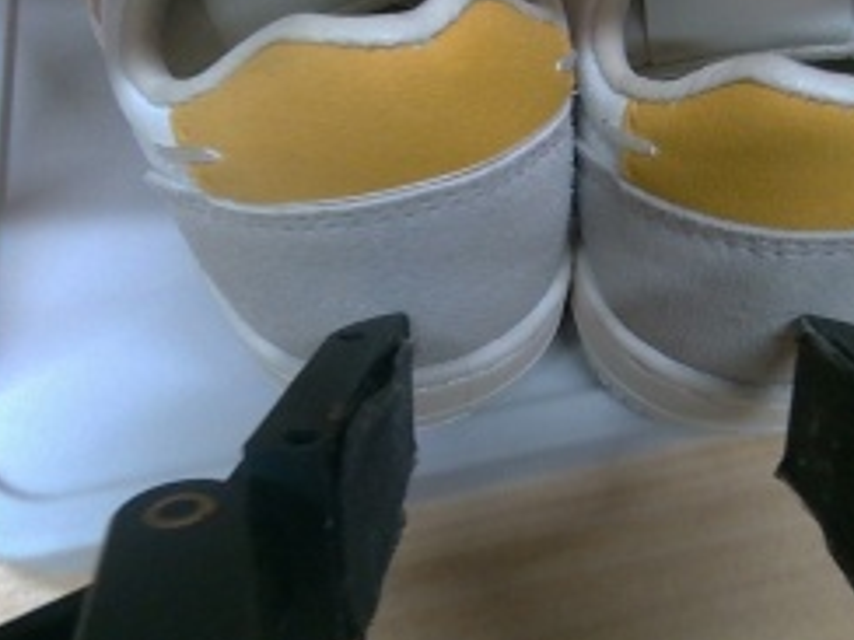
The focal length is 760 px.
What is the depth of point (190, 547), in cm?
6.0
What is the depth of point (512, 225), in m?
0.09
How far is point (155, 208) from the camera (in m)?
0.15
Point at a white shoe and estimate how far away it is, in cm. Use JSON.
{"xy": [334, 40], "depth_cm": 7.7}
